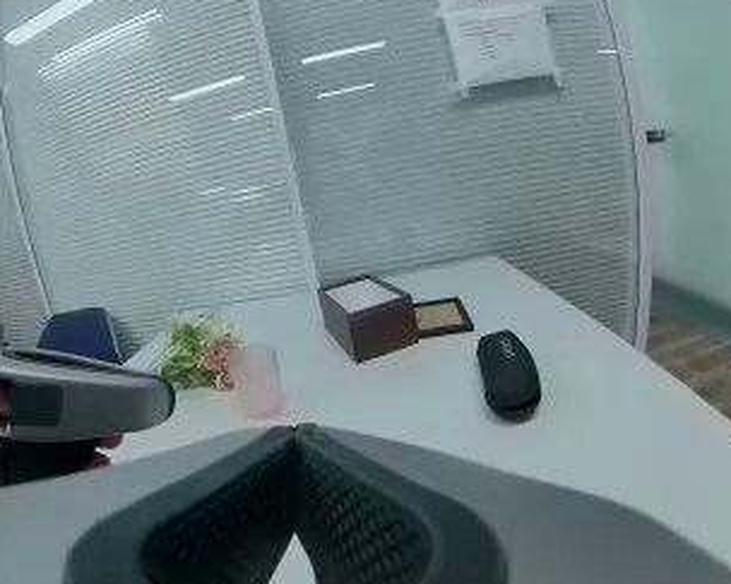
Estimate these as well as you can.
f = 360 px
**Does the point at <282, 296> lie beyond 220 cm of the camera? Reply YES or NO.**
NO

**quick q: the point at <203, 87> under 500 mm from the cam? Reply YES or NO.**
NO

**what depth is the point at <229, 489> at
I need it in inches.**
3

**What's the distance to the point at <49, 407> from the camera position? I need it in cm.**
12

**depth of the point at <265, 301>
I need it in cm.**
104

